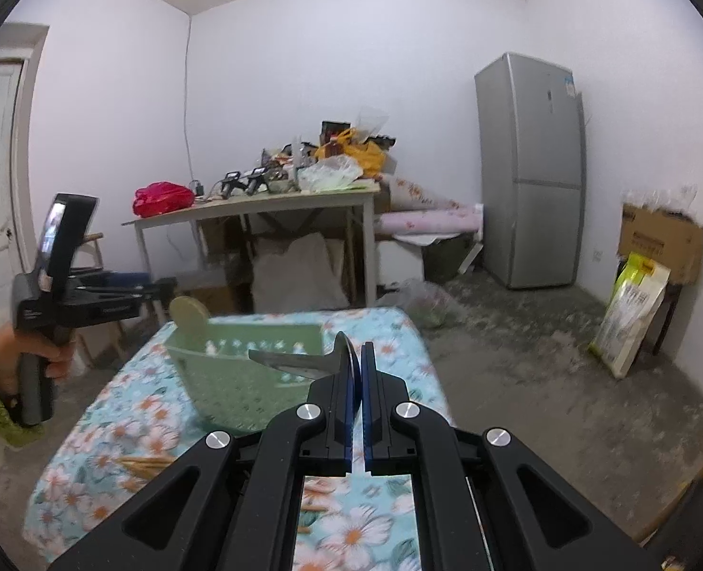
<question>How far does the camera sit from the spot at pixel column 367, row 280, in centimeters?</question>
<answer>114.5 cm.</answer>
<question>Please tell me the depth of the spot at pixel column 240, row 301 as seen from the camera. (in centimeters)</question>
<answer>149.1 cm.</answer>
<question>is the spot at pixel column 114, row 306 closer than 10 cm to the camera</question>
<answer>No.</answer>
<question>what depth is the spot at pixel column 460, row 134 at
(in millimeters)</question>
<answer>1998 mm.</answer>
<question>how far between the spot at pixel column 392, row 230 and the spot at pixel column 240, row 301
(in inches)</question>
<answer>41.8 in.</answer>
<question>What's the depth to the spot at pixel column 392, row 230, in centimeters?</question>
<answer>190.0 cm.</answer>
